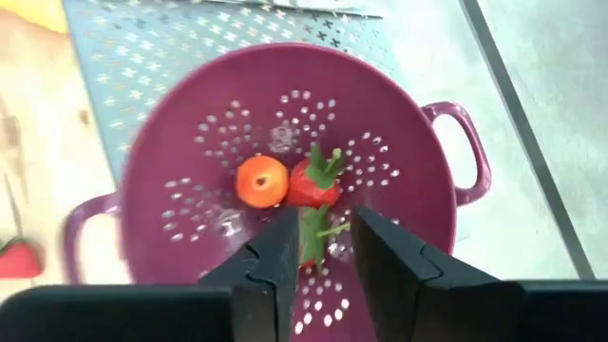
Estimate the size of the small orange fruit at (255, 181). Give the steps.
Real size ≈ 2.9 cm
Edges: (236, 181), (288, 181)
Size in the image = 288 − 236 = 52 px
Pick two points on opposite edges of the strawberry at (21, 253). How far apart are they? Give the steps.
Real size ≈ 3.4 cm
Edges: (21, 239), (21, 277)
Size in the image = 277 − 239 = 38 px
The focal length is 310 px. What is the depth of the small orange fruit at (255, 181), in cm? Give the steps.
Distance = focal length × real size / size in the image = 310 × 2.9 / 52 = 17.3 cm
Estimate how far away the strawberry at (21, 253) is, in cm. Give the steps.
Distance = focal length × real size / size in the image = 310 × 3.4 / 38 = 27.7 cm
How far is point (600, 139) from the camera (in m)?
1.471
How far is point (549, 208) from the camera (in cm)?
136.8
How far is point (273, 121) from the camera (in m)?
0.174
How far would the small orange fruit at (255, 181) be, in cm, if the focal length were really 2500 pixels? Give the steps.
Distance = focal length × real size / size in the image = 2500 × 2.9 / 52 = 139.4 cm
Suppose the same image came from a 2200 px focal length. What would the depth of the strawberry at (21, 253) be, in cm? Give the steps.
Distance = focal length × real size / size in the image = 2200 × 3.4 / 38 = 196.8 cm
